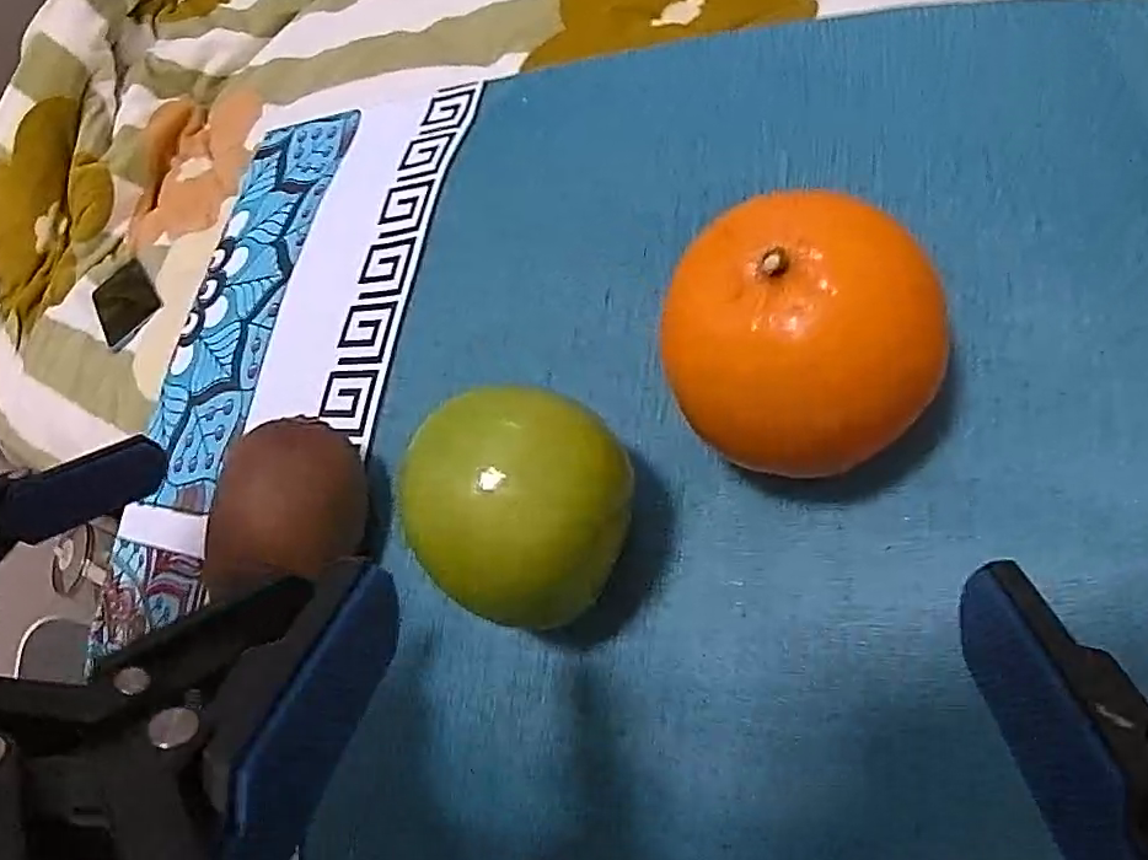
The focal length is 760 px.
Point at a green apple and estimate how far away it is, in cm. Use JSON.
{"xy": [511, 477], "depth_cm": 13.9}
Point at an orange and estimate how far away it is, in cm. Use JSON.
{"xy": [805, 343], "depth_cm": 13.4}
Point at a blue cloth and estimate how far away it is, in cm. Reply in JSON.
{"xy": [765, 793], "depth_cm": 14.1}
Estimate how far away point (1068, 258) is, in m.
0.170
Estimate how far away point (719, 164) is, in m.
0.218
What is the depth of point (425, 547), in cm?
14.5
